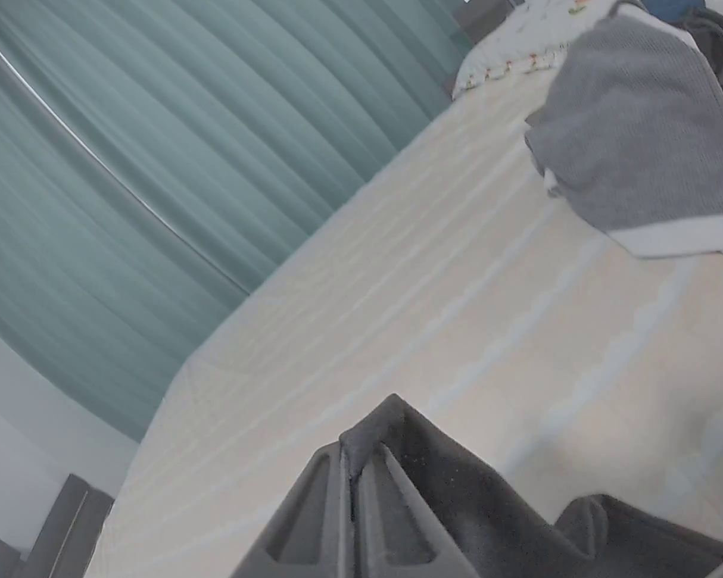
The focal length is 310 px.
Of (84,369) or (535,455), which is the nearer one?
(535,455)

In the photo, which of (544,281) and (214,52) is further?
(214,52)

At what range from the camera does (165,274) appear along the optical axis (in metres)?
1.352

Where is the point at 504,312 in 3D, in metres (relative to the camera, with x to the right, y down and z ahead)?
(0.123, 0.020, 0.253)

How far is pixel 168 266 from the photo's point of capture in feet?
4.383

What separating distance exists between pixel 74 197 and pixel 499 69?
181.2 centimetres

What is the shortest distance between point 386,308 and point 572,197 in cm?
24.2

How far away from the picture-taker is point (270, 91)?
111.2 cm

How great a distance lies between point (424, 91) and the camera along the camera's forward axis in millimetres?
1239

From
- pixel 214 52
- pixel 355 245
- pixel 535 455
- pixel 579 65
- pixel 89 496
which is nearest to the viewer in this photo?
pixel 535 455

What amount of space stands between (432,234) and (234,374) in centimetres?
49.9

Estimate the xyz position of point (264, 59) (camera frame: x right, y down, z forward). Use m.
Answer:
(-0.390, -0.947, 1.051)

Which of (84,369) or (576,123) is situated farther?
(84,369)

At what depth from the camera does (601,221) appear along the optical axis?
0.703 feet

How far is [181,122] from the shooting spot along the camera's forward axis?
1078 mm

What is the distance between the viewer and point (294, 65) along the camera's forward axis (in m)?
1.088

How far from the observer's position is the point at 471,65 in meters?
0.825

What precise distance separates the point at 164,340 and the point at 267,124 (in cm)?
126.1

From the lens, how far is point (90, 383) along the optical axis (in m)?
1.557

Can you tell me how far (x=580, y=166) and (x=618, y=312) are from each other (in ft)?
0.390

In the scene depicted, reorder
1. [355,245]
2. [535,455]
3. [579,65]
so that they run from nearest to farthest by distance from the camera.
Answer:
[535,455] < [579,65] < [355,245]

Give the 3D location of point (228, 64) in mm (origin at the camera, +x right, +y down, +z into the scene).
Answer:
(-534, -924, 1026)

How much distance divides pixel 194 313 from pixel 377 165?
1.166 meters
